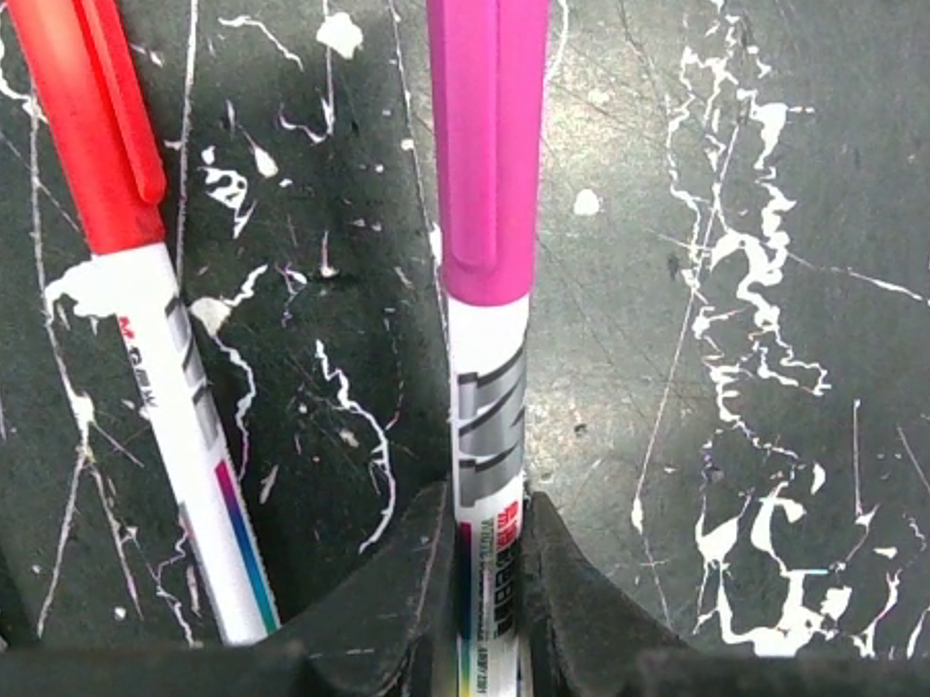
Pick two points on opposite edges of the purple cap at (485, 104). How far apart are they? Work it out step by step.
Physical span ≈ 1.0 cm
Edge pixels: (435, 104), (540, 104)
Apparent span = 540 - 435 = 105 px
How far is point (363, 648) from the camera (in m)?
0.076
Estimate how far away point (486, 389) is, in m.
0.101
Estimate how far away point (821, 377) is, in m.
0.159
